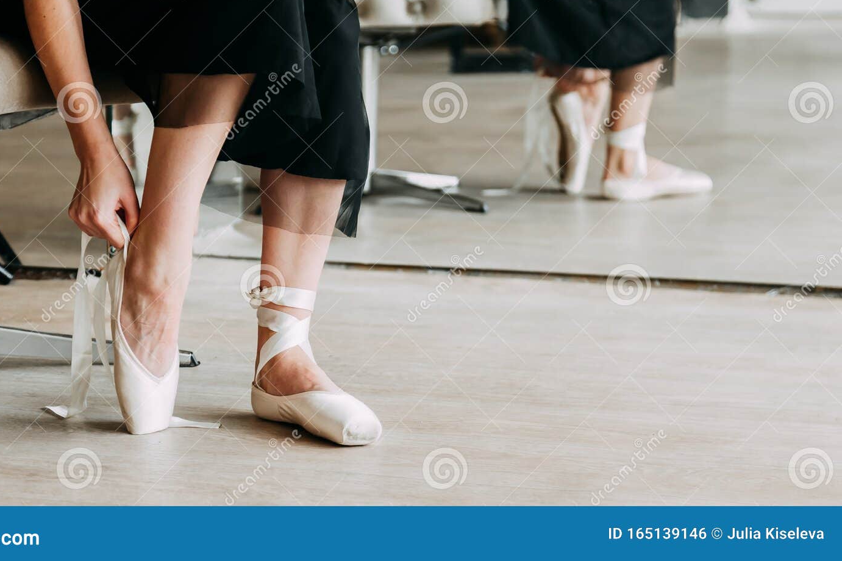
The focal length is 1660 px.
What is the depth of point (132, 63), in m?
1.929
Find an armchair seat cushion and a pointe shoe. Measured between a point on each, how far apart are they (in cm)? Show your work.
Armchair seat cushion: pixel (17, 79), depth ~ 188.6 cm
Pointe shoe: pixel (128, 369), depth ~ 188.9 cm
Offset in the image plane ~ 35.2 cm
Depth offset = 188.9 - 188.6 = 0.3 cm
Distance = sqrt(offset in the image plane**2 + depth offset**2) = sqrt(35.2**2 + 0.3**2) = 35.2 cm
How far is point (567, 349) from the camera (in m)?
2.233
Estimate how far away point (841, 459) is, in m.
1.837
